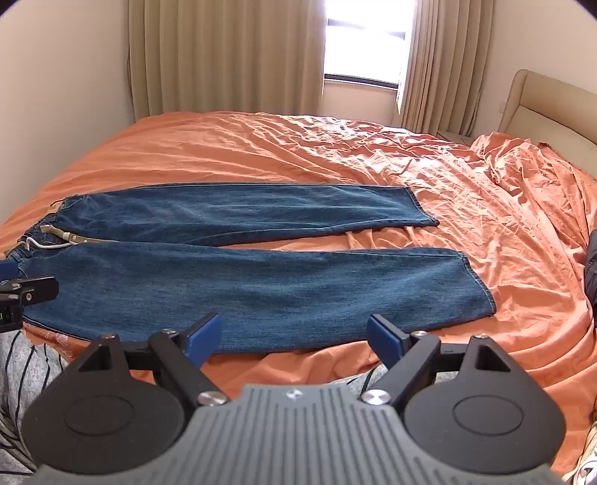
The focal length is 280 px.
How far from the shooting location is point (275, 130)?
102.0cm

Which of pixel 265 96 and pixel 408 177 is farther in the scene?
pixel 265 96

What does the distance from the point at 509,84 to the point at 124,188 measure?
2.283 metres

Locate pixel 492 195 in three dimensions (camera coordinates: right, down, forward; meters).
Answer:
(0.632, -0.183, 0.735)

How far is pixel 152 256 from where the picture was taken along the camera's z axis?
41.9 centimetres

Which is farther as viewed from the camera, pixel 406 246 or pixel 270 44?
pixel 270 44

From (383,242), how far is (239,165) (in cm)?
44.3

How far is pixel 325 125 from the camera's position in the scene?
45.39 inches

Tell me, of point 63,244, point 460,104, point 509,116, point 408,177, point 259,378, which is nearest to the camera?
point 259,378

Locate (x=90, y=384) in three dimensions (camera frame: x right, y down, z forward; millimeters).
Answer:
(-55, 35, 51)

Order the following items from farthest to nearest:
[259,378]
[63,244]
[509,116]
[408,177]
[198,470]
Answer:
1. [509,116]
2. [408,177]
3. [63,244]
4. [259,378]
5. [198,470]

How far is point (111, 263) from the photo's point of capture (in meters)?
0.400

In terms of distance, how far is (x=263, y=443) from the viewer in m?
0.043

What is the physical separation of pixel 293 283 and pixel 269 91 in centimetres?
174.9

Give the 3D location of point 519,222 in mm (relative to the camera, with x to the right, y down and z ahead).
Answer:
(651, -88, 627)

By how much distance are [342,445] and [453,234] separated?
64.9 cm

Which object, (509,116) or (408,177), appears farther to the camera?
(509,116)

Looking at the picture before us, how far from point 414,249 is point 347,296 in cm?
18.7

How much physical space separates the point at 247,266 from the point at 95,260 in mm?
279

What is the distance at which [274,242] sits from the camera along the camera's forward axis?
510mm

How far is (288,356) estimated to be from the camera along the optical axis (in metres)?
0.326

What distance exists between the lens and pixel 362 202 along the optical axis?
0.631 metres

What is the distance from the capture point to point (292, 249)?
495 mm
